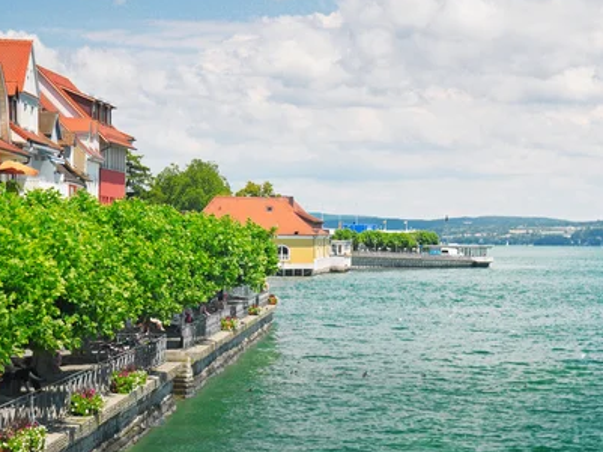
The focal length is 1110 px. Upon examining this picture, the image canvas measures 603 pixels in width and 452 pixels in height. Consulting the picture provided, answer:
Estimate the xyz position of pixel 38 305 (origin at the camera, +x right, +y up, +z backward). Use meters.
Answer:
(-6.43, -1.95, -27.20)

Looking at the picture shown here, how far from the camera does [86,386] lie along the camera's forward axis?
33830 millimetres

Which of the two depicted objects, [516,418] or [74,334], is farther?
[516,418]

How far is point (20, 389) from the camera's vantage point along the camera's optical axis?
111 ft

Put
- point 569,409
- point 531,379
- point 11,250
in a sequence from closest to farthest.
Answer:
point 11,250
point 569,409
point 531,379

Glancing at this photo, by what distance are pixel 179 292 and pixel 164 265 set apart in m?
2.77

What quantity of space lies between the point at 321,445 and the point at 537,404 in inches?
560

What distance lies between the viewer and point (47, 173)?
66.8 m

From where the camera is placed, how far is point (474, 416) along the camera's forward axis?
45.8 meters

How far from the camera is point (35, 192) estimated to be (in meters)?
46.6

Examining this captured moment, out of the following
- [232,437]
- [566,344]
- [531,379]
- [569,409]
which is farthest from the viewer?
[566,344]

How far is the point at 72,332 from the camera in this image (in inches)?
1265

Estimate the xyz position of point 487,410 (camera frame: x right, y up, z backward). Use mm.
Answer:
(7947, -7883, -47503)

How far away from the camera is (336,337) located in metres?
76.9

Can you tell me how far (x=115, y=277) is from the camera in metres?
35.0

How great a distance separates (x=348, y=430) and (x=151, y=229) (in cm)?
1469

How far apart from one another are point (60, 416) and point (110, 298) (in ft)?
12.2

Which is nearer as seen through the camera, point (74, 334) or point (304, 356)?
point (74, 334)

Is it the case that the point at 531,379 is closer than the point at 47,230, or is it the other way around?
the point at 47,230

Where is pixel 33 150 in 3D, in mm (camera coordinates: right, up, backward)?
(-15189, 4266, -63101)

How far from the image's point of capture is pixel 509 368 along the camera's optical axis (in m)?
62.2

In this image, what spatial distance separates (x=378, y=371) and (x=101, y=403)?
91.9 ft

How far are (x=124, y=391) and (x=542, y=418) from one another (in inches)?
716
